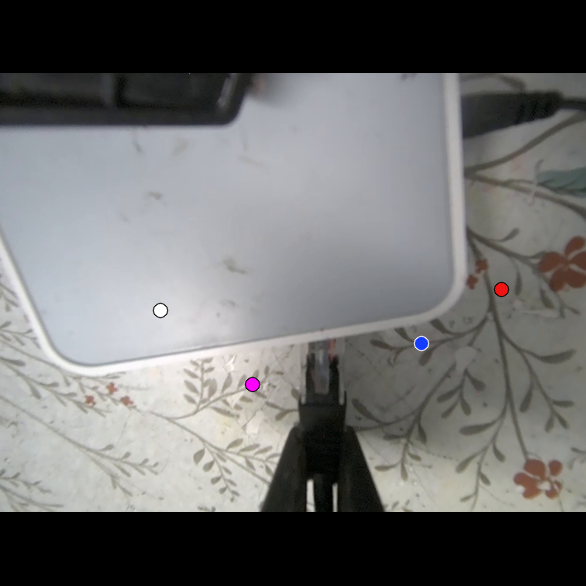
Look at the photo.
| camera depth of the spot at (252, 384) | 0.102 m |
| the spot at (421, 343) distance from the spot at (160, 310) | 0.075 m |
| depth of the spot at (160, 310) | 0.074 m |
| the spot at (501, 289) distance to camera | 0.081 m |
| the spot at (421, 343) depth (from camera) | 0.089 m |
